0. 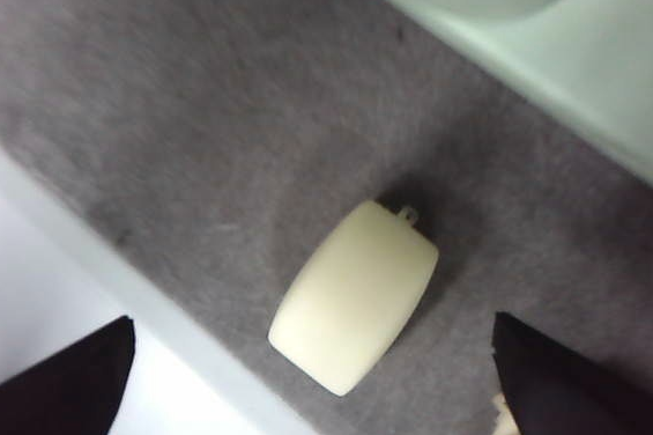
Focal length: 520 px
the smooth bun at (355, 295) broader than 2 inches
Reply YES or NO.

NO

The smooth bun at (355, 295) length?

2.8 inches

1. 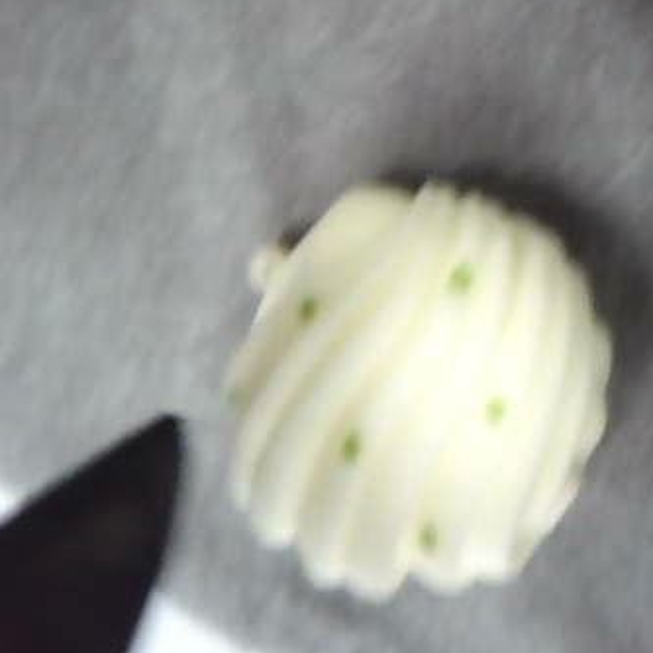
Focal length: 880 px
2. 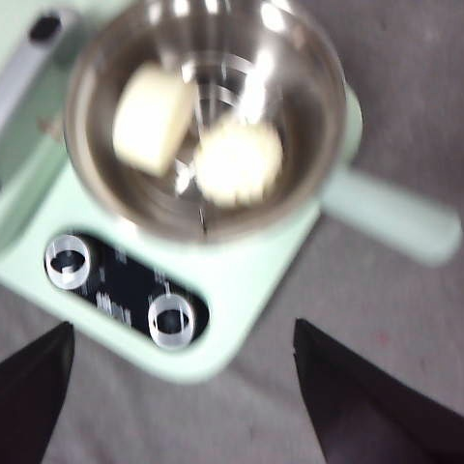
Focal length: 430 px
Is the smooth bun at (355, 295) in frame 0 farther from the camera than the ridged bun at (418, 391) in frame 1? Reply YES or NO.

YES

